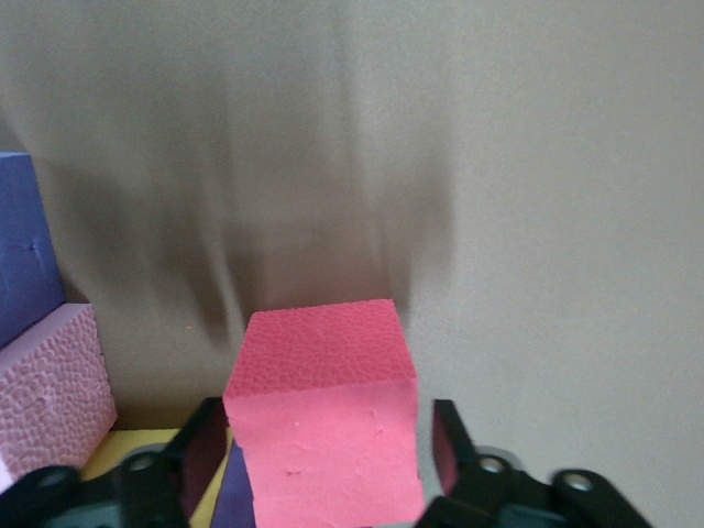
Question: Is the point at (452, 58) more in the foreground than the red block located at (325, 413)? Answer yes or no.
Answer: no

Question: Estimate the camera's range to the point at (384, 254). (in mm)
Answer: It's 175 millimetres away.

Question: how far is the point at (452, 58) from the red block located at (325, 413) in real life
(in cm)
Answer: Looks like 12.8 centimetres.

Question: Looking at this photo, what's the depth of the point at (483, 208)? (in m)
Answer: Somewhere near 0.171 metres.

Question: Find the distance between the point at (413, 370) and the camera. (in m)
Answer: That's 0.129 metres.

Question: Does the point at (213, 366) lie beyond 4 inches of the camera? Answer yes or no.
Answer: yes

